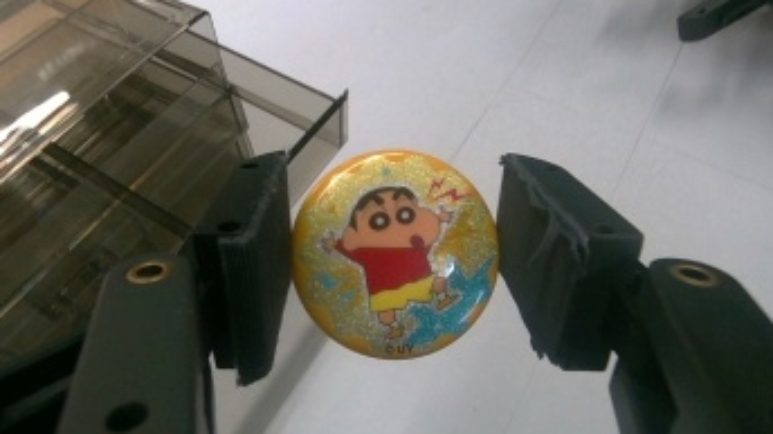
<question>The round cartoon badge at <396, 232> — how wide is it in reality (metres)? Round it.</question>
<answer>Around 0.04 m, I'd say.</answer>
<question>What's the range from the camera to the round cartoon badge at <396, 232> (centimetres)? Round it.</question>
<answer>9 cm.</answer>
